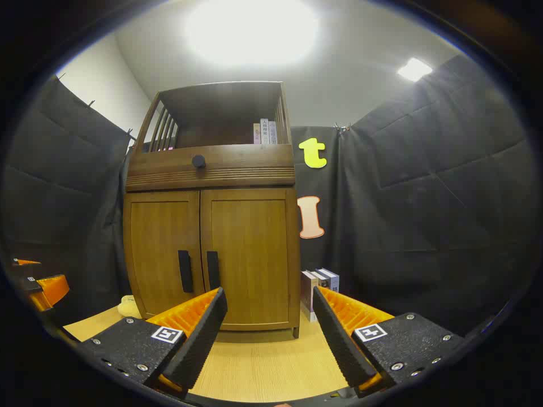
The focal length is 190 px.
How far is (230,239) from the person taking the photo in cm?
46.8

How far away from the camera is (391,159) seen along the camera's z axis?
0.780 meters

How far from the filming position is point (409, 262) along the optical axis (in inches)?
23.90

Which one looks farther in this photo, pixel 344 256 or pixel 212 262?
pixel 344 256

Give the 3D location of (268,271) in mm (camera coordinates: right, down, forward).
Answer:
(-7, 213, 466)

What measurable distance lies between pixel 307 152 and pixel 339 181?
1.112 feet

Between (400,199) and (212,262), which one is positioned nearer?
(212,262)

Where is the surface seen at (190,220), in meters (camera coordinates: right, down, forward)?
(-0.223, 0.051, 0.463)

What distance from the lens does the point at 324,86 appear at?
1.340m

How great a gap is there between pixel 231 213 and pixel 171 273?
0.272 m

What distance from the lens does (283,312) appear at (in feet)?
1.492

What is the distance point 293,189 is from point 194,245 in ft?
1.089

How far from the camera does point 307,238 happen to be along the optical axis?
117.8cm

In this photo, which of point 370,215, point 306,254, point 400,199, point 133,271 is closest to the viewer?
point 133,271

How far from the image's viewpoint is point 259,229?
0.481 metres

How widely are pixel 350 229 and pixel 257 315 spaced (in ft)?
2.683

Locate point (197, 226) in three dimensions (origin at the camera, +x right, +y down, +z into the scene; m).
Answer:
(-0.204, 0.072, 0.463)

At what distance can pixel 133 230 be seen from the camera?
16.97 inches

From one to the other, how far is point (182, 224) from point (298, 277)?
1.210ft

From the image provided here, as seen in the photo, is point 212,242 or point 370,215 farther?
point 370,215

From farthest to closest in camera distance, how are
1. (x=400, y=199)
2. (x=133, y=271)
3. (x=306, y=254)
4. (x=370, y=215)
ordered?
(x=306, y=254), (x=370, y=215), (x=400, y=199), (x=133, y=271)

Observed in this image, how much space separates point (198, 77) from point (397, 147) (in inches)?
81.43

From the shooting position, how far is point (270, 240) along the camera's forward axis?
0.479 meters
